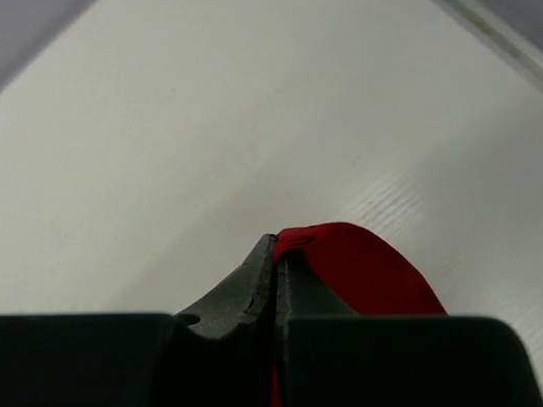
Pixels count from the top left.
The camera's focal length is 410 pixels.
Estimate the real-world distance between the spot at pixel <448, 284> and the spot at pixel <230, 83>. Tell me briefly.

About 257 millimetres, straight-line.

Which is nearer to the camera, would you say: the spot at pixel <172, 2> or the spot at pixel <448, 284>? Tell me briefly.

Going with the spot at pixel <448, 284>.

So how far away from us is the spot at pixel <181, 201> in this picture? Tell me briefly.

I'd say 373 millimetres.

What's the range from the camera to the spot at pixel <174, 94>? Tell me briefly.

Estimated at 395 millimetres.

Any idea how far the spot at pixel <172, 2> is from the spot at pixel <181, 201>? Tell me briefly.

I'd say 209 millimetres.

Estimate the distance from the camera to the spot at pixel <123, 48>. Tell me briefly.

Depth: 419 millimetres.

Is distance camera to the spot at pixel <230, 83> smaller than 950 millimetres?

yes

